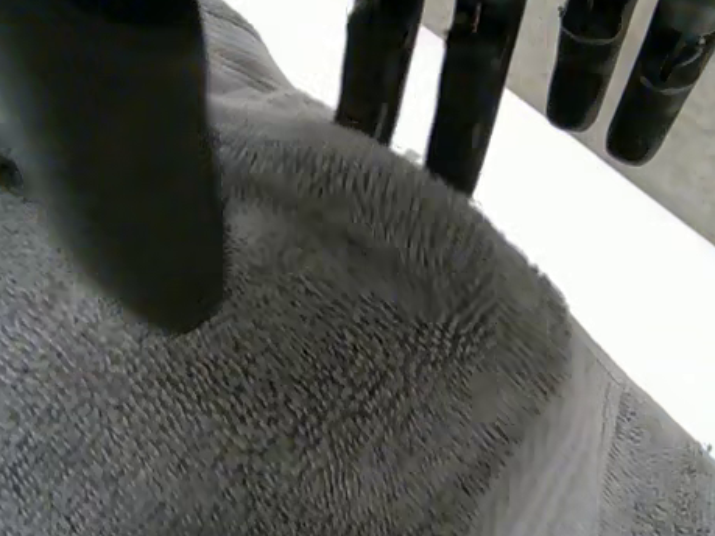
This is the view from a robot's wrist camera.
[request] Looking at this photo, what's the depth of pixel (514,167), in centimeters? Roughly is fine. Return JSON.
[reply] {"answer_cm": 56}
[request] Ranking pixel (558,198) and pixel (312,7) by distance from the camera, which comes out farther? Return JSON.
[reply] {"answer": "pixel (312,7)"}
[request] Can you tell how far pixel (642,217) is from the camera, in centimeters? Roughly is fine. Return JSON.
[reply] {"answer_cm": 59}
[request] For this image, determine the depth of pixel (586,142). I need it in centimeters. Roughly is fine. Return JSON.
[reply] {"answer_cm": 69}
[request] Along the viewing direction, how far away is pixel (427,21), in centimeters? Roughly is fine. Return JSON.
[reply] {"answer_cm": 80}
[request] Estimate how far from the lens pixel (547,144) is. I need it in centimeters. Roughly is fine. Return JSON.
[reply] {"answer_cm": 64}
